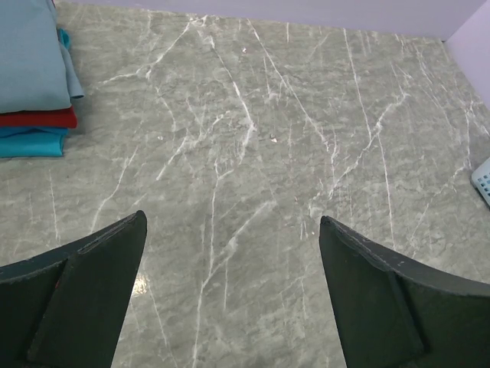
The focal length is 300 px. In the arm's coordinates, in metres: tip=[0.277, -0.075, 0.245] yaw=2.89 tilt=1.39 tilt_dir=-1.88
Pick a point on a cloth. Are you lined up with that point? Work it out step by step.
Cloth: pixel (38, 77)
Going straight down, the gripper lands at: (181, 293)
Error right in the image ≈ -0.175 m
Error up in the image ≈ 0.182 m
Image right, in the arm's axes = (cos(yaw), sin(yaw)) = (cos(2.89), sin(2.89)) = (-0.969, 0.249)
Image up, in the arm's axes = (-sin(yaw), cos(yaw)) = (-0.249, -0.969)
Move = error right * image right + error up * image up = -0.175 * (-0.969, 0.249) + 0.182 * (-0.249, -0.969) = (0.124, -0.220) m
Target = tip + move = (0.277, -0.075) + (0.124, -0.220) = (0.401, -0.295) m
Length of the move = sqrt(0.124^2 + (-0.220)^2) = 0.253 m
Lined up (within 0.02 m)? 0.253 >= 0.02, so no
